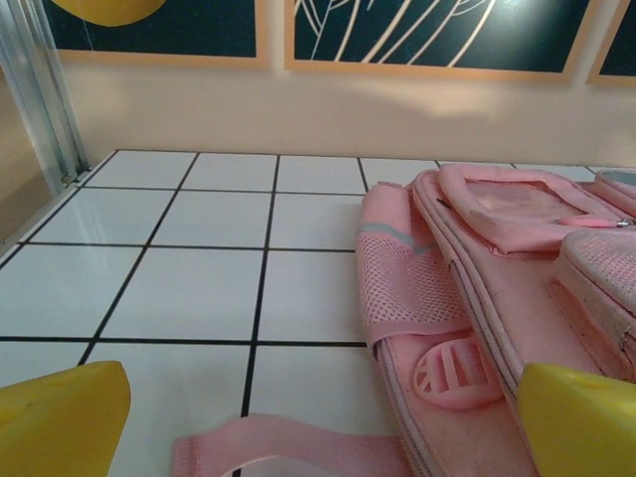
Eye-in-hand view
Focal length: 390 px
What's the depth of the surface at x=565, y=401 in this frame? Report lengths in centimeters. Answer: 7.9 centimeters
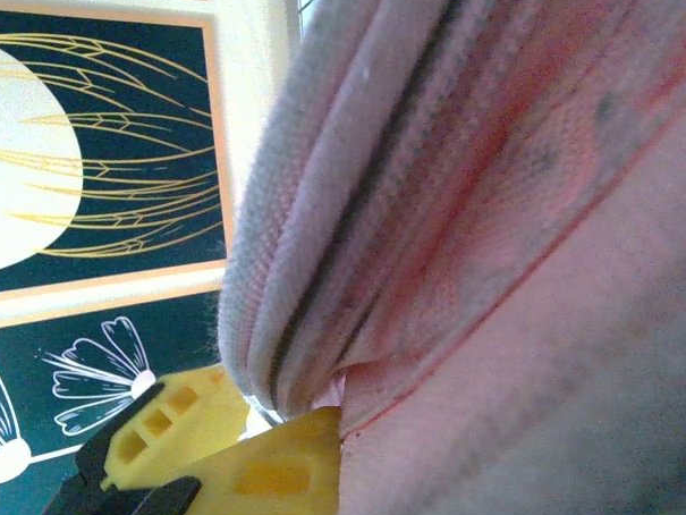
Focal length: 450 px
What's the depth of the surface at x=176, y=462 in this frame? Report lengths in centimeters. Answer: 15.8 centimeters
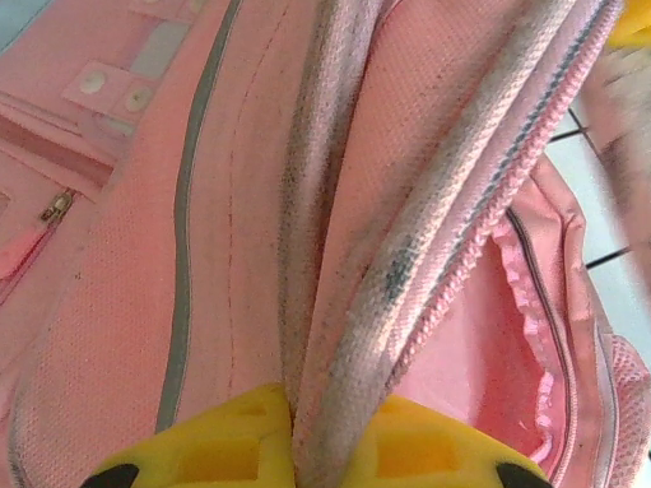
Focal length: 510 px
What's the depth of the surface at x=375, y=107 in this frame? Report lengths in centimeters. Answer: 7.9 centimeters
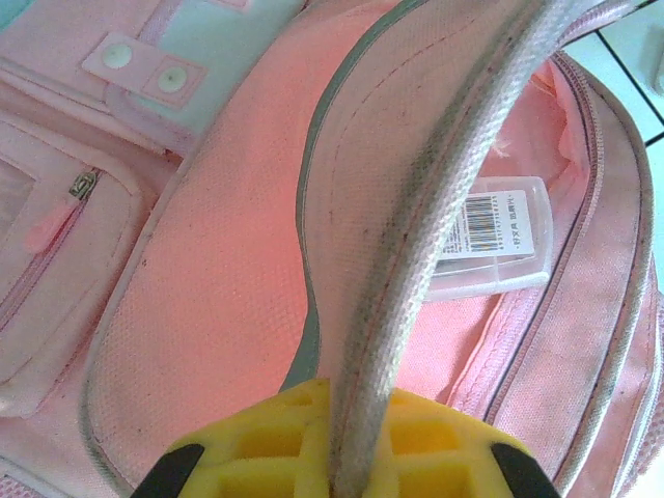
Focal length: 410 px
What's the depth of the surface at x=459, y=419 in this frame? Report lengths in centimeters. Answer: 7.2 centimeters
